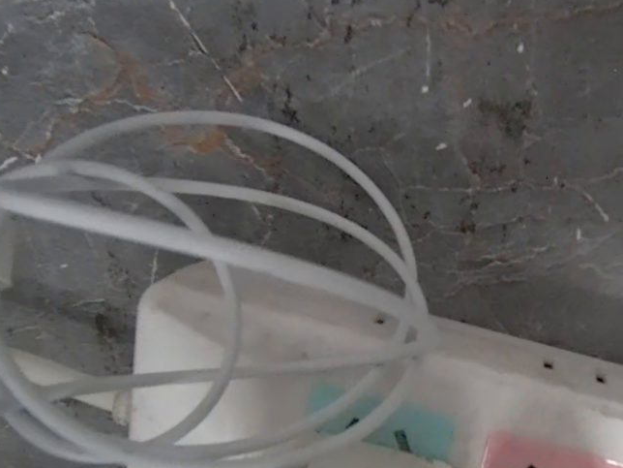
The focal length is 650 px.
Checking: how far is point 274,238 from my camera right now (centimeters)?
approximately 18.3 centimeters
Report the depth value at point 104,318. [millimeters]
approximately 204 millimeters
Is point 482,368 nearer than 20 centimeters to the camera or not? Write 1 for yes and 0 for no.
1
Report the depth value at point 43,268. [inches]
approximately 8.2 inches
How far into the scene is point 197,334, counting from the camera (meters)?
approximately 0.159 meters
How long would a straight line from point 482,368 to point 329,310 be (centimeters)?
approximately 3.8 centimeters
